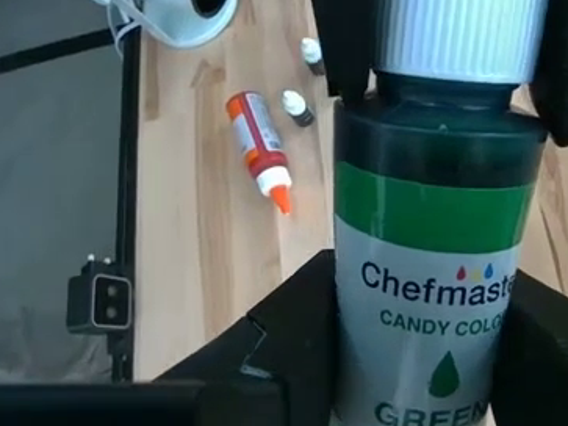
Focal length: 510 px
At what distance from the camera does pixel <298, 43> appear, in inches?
19.9 in
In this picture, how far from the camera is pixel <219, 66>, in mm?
529 mm
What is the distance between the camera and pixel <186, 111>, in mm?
526 mm
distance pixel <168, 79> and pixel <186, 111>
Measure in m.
0.048 m
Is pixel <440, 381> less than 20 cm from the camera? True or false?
true
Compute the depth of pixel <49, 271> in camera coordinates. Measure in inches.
62.2 in
